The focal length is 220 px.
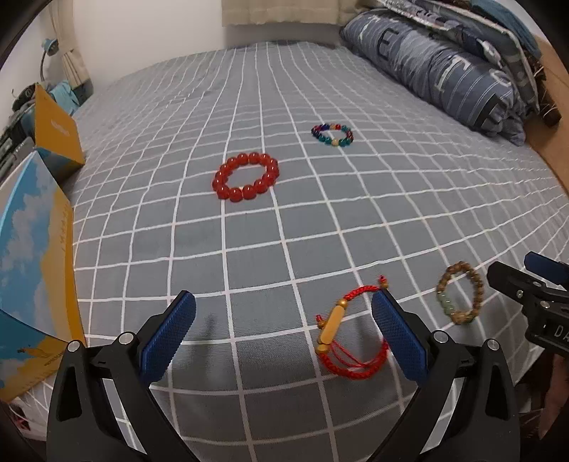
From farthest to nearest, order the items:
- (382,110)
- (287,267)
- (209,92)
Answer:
(209,92) → (382,110) → (287,267)

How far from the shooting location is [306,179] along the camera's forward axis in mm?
226

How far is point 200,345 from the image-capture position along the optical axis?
12.9 cm

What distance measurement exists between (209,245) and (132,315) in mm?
93

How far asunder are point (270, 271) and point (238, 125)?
10.43 inches

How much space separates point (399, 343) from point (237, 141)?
0.295 metres

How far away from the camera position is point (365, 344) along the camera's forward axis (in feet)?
0.417

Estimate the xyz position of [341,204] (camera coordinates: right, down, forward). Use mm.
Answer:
(57, -28, 205)

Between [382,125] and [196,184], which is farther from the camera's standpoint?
[382,125]

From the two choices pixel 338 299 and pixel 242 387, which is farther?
pixel 338 299

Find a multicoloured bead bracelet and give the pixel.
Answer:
[333,134]

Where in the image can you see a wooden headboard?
(544,143)

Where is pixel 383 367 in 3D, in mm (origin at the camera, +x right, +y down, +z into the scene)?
(67, 89, 114)

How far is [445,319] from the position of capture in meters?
0.130

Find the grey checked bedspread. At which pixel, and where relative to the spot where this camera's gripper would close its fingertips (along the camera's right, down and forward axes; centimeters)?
(320, 227), offset (3.3, -4.0, 5.8)

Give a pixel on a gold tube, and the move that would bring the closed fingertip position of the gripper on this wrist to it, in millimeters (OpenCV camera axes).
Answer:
[332, 324], offset (32, 25, 1)

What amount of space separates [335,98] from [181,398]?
54.9 centimetres

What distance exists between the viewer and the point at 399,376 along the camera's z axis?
10.9cm

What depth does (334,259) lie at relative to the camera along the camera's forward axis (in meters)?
0.170

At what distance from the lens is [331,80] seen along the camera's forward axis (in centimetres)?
52.3

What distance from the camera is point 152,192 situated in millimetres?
221

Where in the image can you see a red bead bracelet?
(246, 177)

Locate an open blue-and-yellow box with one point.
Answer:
[32, 263]
